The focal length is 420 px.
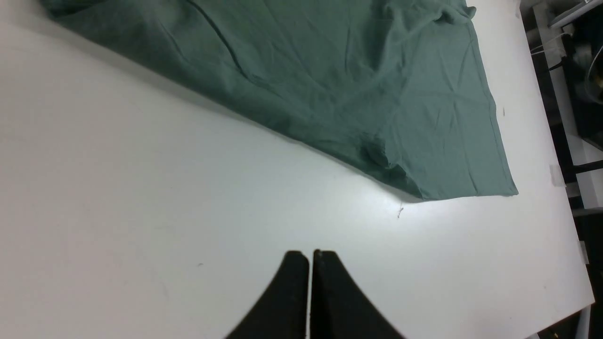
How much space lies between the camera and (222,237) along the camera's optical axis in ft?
1.02

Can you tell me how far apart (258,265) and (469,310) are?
313 millimetres

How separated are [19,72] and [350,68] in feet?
1.00

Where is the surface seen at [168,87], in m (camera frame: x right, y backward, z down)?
(-0.098, -0.310, -0.063)

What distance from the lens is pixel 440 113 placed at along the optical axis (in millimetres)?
563

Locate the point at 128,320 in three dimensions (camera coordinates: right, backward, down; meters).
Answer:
(-0.105, -0.256, 0.087)

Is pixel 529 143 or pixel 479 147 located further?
pixel 529 143

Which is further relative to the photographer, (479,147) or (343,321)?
(479,147)

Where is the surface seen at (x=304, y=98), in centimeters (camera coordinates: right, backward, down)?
(0.0, -39.5, -7.1)

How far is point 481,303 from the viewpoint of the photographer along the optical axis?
0.54 metres

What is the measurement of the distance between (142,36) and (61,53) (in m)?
0.05

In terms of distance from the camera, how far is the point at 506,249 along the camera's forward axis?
2.046ft

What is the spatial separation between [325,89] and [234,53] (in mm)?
106

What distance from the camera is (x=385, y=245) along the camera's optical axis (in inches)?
17.16

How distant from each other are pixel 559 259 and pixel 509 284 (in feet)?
0.77

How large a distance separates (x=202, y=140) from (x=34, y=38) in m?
0.12

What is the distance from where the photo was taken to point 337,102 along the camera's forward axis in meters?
0.43

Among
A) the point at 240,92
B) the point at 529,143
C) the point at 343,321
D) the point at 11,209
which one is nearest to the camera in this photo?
the point at 343,321

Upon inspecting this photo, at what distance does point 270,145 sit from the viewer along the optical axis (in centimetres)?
36.4

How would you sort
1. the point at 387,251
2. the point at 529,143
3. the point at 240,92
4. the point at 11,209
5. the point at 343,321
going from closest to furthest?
the point at 343,321 → the point at 11,209 → the point at 240,92 → the point at 387,251 → the point at 529,143

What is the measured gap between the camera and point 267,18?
1.287 ft

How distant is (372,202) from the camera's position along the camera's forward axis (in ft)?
1.45
